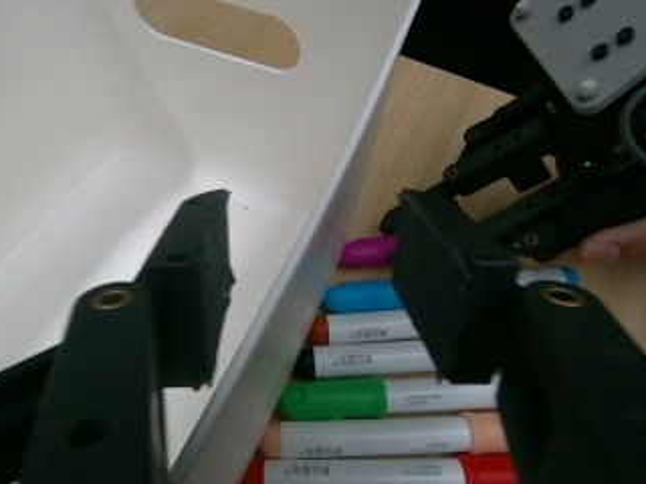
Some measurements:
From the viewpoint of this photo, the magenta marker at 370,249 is 24 centimeters away.
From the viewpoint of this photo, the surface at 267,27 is 37 centimeters away.
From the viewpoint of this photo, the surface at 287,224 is 26 centimeters away.
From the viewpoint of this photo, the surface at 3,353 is 19 centimeters away.
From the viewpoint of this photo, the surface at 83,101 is 22 centimeters away.
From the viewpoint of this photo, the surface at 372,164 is 30 centimeters away.
